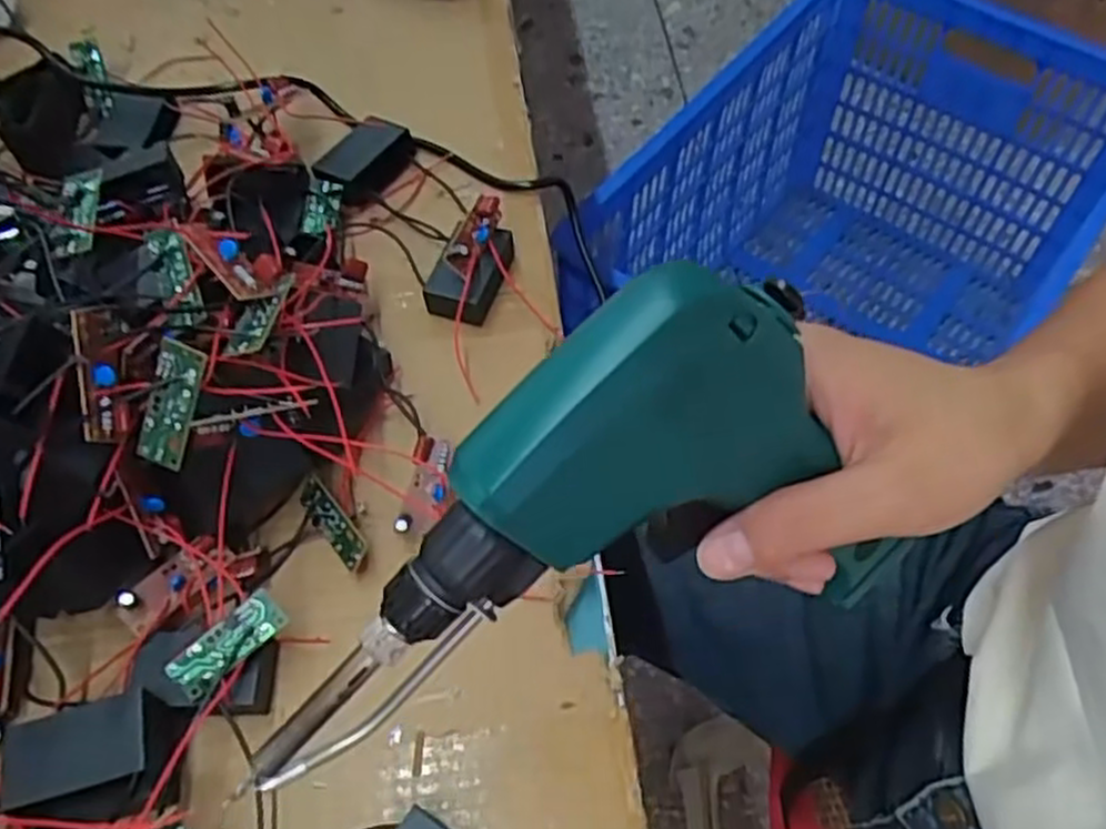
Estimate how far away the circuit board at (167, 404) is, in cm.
29.8
